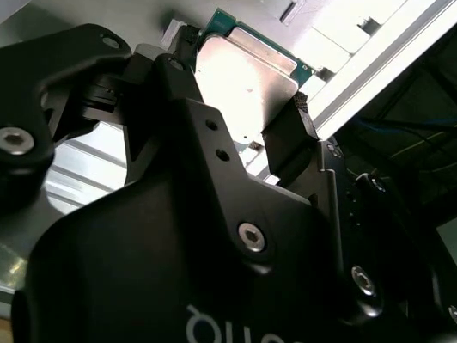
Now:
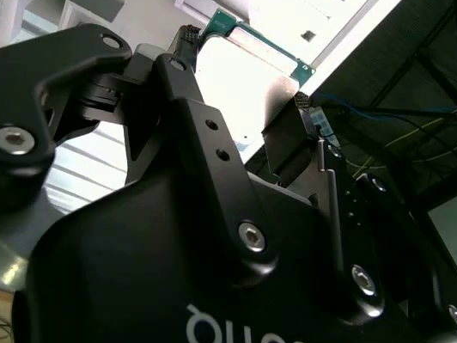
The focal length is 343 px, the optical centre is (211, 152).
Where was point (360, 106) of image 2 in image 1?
[365, 116]
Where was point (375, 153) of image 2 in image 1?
[380, 164]
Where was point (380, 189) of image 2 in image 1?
on the gripper
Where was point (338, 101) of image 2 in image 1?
hidden
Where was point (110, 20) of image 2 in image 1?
hidden
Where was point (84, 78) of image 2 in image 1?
on the gripper
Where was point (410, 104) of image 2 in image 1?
[417, 115]
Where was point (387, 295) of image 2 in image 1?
on the gripper
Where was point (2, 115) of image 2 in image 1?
on the gripper
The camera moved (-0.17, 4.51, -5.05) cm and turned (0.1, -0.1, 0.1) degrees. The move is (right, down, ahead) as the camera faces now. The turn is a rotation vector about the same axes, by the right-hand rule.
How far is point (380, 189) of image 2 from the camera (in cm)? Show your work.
In image 1: it moves with the camera, so can't triangulate
Depth: about 12.3 cm
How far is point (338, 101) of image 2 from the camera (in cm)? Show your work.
In image 1: hidden, so can't triangulate
Depth: about 122.5 cm
